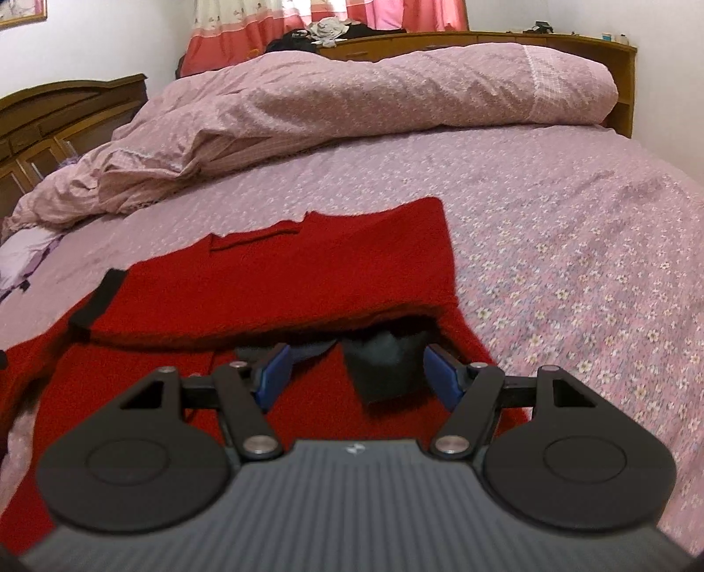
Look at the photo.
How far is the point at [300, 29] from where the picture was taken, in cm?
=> around 204.3 cm
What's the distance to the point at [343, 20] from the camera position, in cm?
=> around 206.5 cm
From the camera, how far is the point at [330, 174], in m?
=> around 0.529 m
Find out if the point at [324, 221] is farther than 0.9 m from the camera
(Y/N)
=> N
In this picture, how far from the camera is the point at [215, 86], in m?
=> around 1.099 m
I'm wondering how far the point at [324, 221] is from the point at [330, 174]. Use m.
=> around 0.189 m
